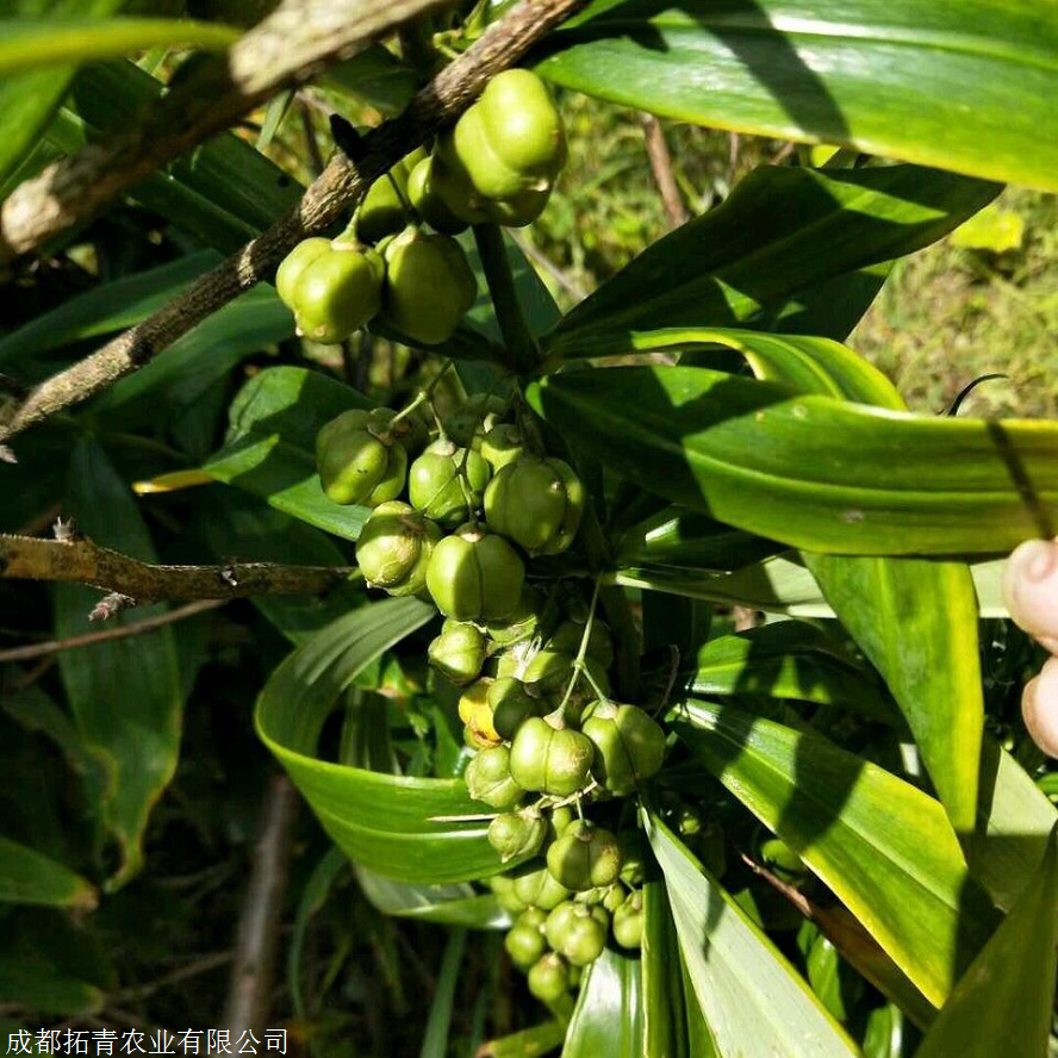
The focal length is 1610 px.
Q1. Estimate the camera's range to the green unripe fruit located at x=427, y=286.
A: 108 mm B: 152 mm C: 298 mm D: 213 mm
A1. D

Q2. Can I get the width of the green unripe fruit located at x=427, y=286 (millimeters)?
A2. 15 mm

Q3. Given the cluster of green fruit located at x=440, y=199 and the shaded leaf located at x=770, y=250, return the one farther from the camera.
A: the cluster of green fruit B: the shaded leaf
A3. B

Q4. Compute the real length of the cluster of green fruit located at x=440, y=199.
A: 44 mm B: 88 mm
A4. A

